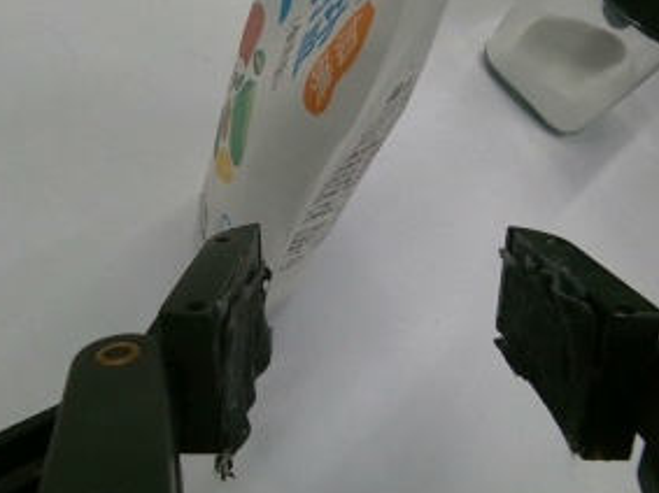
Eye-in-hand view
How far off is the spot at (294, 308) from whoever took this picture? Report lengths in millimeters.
I'd say 176 millimeters.

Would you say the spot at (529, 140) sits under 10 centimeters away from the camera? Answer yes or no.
no

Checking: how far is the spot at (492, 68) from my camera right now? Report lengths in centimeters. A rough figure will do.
Estimated at 28 centimeters.

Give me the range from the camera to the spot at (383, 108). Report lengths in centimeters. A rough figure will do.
Close to 10 centimeters.

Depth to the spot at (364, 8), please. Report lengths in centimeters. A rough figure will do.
Its depth is about 9 centimeters.

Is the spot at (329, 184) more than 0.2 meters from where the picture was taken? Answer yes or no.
no

